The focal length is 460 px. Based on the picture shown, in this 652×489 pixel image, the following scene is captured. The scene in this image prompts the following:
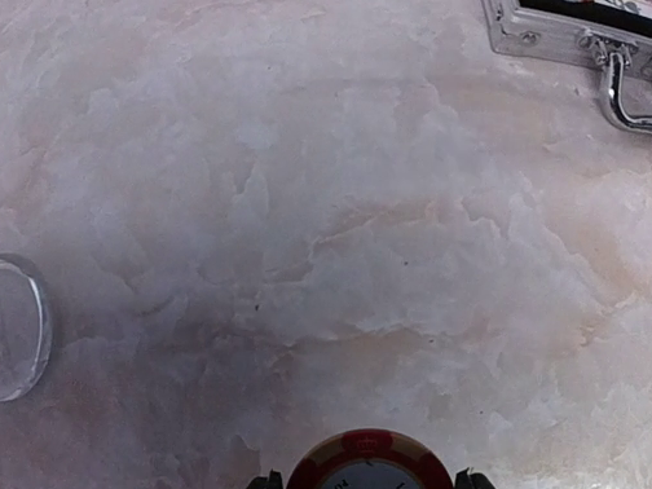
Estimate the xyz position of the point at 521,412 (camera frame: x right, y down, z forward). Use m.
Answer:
(0.076, 0.065, 0.159)

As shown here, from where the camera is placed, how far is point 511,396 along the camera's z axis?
0.161m

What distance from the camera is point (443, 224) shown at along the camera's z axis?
18.0cm

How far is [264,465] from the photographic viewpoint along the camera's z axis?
0.154 m

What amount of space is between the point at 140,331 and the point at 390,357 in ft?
0.319

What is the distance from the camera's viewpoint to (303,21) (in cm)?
20.9

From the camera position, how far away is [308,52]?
204mm

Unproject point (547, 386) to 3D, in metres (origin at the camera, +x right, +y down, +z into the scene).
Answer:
(0.088, 0.056, 0.161)

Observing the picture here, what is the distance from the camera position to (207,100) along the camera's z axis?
0.196 m

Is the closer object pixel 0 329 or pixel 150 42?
pixel 0 329

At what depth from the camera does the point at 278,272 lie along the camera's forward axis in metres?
0.174

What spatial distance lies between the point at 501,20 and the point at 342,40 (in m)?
0.077

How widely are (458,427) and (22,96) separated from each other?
0.865ft

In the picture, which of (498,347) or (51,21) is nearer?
(498,347)

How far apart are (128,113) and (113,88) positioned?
0.020m

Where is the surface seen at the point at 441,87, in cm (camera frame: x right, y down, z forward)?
(5.2, -7.3, 19.8)

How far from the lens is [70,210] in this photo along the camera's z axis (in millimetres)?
182

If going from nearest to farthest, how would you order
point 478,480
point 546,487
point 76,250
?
point 478,480
point 546,487
point 76,250

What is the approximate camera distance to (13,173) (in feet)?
0.615

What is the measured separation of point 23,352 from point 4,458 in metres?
0.051

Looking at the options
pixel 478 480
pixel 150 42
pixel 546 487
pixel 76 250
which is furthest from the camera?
pixel 150 42
